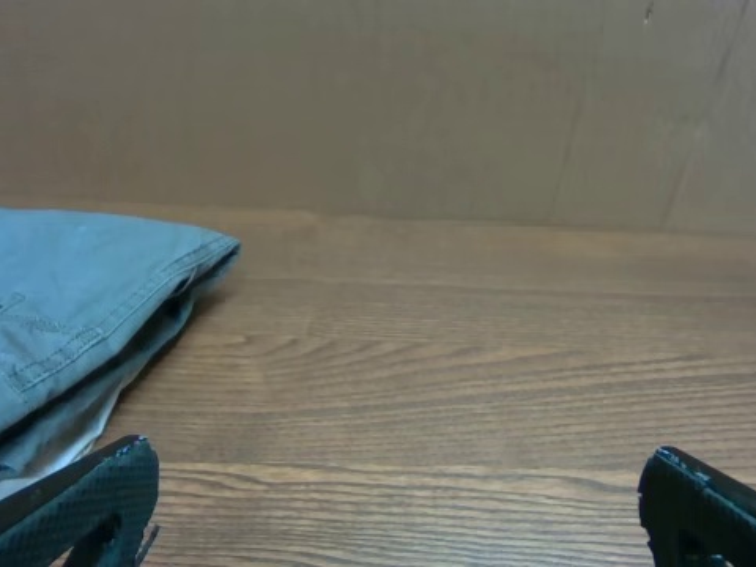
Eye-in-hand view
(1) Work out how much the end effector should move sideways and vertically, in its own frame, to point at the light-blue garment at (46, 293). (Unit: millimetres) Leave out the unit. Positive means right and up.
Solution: -209, -63
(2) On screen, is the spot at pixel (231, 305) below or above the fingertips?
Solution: above
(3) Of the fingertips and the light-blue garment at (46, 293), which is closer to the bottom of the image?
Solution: the fingertips
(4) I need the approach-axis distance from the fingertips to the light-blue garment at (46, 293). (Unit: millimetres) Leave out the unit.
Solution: 194
